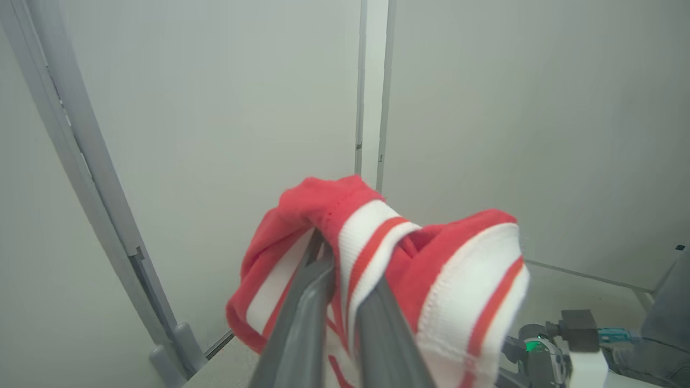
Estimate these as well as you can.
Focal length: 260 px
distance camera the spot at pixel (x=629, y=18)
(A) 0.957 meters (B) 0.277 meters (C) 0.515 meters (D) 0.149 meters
(C) 0.515 meters
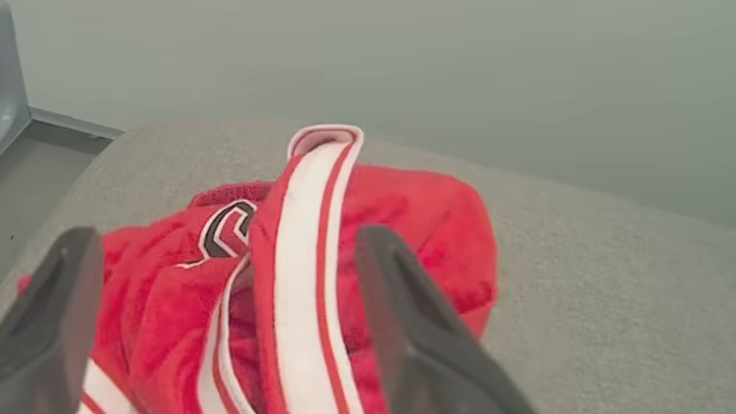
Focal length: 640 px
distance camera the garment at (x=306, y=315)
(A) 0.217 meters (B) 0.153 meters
(A) 0.217 meters
